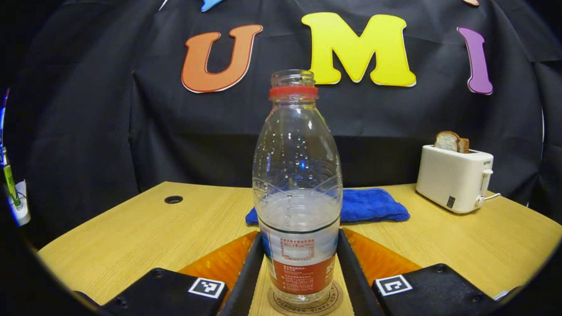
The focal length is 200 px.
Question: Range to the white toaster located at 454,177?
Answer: about 29.4 centimeters

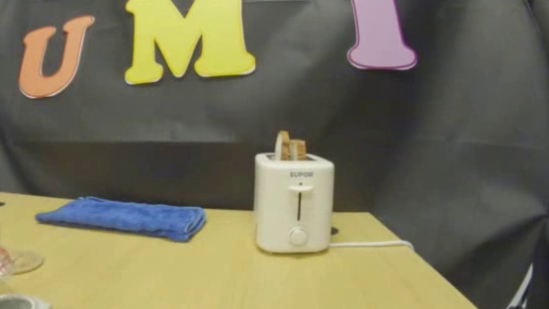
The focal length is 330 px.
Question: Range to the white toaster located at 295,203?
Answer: about 46.6 centimeters

